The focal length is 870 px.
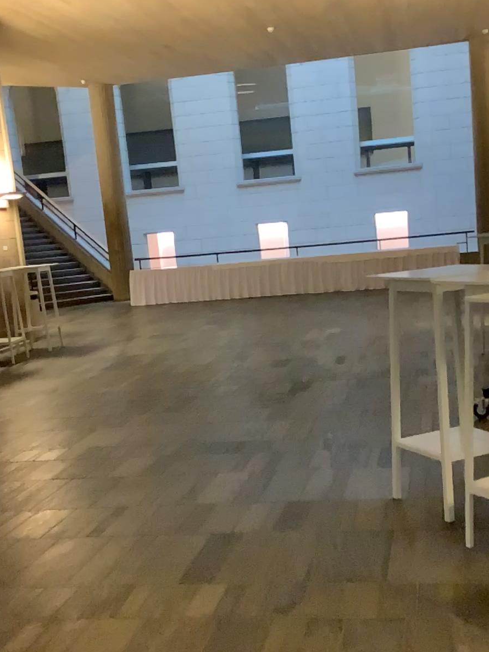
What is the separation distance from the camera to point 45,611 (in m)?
3.55

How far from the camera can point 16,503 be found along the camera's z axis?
498 cm

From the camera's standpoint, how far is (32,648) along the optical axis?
323cm

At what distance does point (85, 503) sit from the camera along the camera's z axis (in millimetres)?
4891

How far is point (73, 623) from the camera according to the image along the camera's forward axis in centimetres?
341

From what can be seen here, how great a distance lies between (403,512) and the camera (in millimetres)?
4308

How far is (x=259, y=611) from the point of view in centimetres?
335

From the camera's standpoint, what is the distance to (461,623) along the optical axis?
3083mm

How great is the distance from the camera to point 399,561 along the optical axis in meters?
3.70
